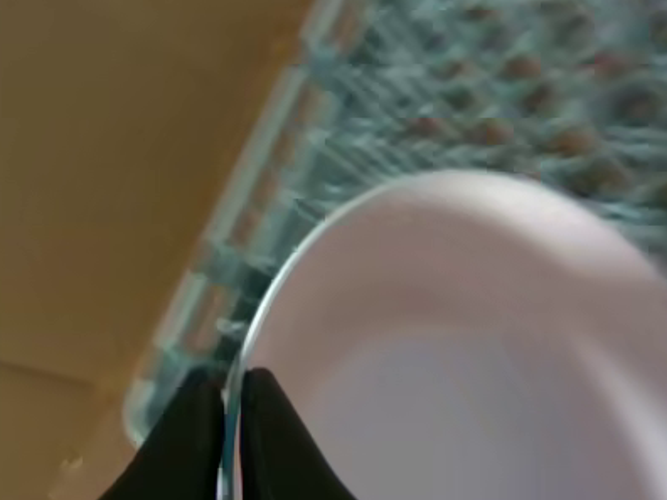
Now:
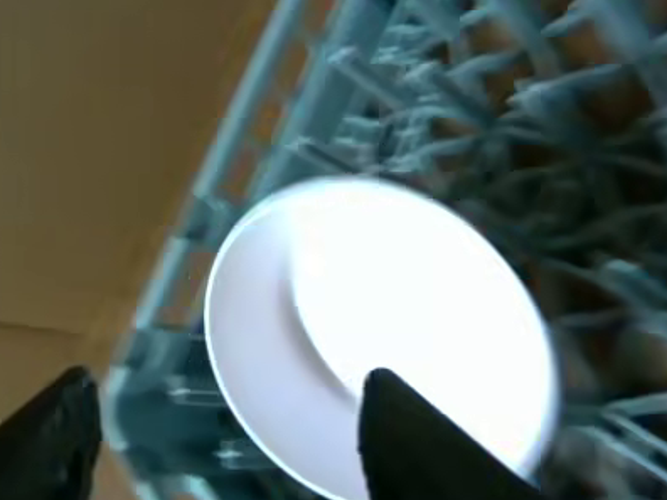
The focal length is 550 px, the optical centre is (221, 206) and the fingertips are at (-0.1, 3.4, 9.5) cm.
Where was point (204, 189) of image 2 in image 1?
[218, 236]
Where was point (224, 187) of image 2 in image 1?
[233, 236]
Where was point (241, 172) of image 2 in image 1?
[244, 227]
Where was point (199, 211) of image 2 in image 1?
[212, 253]
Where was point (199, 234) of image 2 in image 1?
[215, 272]
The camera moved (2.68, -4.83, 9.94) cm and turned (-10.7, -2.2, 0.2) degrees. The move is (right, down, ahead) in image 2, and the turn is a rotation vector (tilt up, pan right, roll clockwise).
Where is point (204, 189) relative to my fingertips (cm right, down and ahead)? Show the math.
In image 1: (218, 236)
Lens distortion: small
With the camera's turn undone = (218, 236) rotated by (10.7, 2.2, -0.2) degrees = (239, 133)
Shift in y = 133 - 189 = -56 px
Pixels from centre = 133 - 206 = -73 px
Depth = (focal length * move down - pixels from centre * move ahead) / shift = (550 * (-4.83) - (-73) * 9.94) / (-56) = (-2656.5 - (-725.62)) / (-56) = -1930.88 / (-56) = 34.5 cm
Right of the camera = (x - centre x) * depth / focal length = (204 - 221) * 34.5 / 550 = -1.1 cm
Down from the camera = (y - centre y) * depth / focal length = (189 - 206) * 34.5 / 550 = -1.1 cm
Offset = (right, down, depth) - fingertips = (-1.1, -1.1, 34.5) - (-0.1, 3.4, 9.5) = (-1.0, -4.5, 25.0) cm
Between the fingers? no
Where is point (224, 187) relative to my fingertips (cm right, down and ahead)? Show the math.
In image 1: (233, 236)
Lens distortion: small
With the camera's turn undone = (233, 236) rotated by (10.7, 2.2, -0.2) degrees = (254, 133)
Shift in y = 133 - 187 = -54 px
Pixels from centre = 133 - 206 = -73 px
Depth = (focal length * move down - pixels from centre * move ahead) / shift = (550 * (-4.83) - (-73) * 9.94) / (-54) = (-2656.5 - (-725.62)) / (-54) = -1930.88 / (-54) = 35.8 cm
Right of the camera = (x - centre x) * depth / focal length = (224 - 221) * 35.8 / 550 = 0.2 cm
Down from the camera = (y - centre y) * depth / focal length = (187 - 206) * 35.8 / 550 = -1.2 cm
Offset = (right, down, depth) - fingertips = (0.2, -1.2, 35.8) - (-0.1, 3.4, 9.5) = (0.3, -4.6, 26.3) cm
Between the fingers? no
